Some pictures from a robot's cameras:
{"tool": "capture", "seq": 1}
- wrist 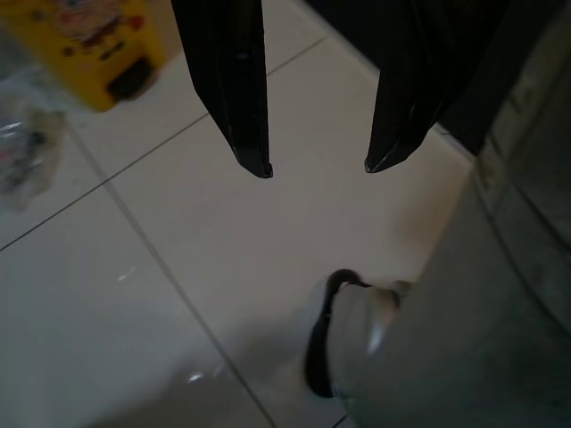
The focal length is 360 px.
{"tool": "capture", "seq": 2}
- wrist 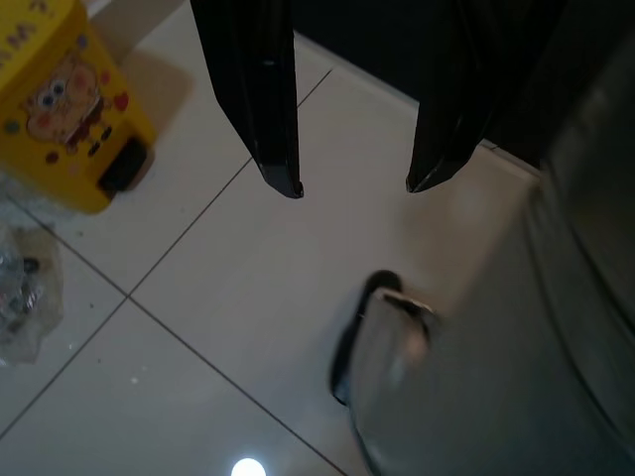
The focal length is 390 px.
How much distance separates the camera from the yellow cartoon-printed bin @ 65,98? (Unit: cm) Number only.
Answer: 43.3
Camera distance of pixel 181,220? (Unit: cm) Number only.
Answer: 61.8
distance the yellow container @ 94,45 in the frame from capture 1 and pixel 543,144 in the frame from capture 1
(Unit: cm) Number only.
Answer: 62.9
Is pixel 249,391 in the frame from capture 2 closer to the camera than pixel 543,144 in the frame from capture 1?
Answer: no
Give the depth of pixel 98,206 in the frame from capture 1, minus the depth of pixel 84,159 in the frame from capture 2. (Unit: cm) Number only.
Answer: 10.1
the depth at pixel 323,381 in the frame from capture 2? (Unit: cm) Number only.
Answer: 55.9
